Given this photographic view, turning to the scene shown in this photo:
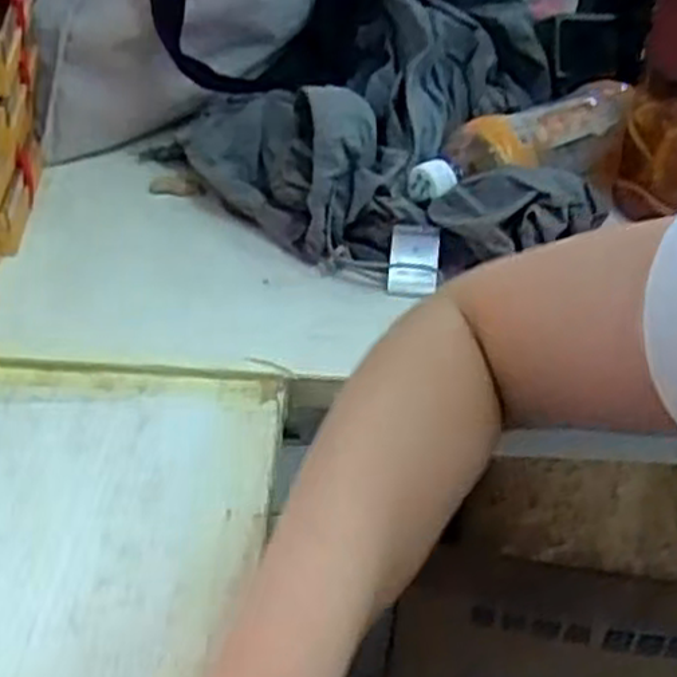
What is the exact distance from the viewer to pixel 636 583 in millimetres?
922

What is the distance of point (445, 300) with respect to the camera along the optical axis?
0.417 metres

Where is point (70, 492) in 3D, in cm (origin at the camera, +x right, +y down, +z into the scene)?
(-12.8, 7.4, 48.1)

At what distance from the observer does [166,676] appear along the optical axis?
16.27 inches

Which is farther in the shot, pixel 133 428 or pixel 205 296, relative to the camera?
pixel 205 296

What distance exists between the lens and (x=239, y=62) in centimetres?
72.7

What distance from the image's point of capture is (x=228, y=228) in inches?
25.84

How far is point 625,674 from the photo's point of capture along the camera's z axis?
3.330ft

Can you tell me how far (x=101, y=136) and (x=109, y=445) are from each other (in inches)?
11.58

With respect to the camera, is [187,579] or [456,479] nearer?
[456,479]

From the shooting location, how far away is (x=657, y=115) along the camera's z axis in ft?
2.191

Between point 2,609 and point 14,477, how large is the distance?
0.073 meters

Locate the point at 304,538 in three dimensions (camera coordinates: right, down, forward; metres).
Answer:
(-0.012, 0.074, 0.364)

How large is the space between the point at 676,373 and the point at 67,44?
19.62 inches

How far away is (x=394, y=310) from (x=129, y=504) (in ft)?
0.687

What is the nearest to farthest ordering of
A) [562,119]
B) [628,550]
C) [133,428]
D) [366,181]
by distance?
[133,428], [366,181], [562,119], [628,550]

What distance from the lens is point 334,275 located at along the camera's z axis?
2.060 feet

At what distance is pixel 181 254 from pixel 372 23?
0.242m

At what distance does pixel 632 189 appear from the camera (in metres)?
0.691

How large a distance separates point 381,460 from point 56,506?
18.1cm

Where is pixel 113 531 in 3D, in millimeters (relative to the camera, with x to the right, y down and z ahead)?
(-105, 90, 466)

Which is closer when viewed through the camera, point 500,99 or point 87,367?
point 87,367

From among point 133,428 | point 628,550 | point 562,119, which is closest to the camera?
point 133,428
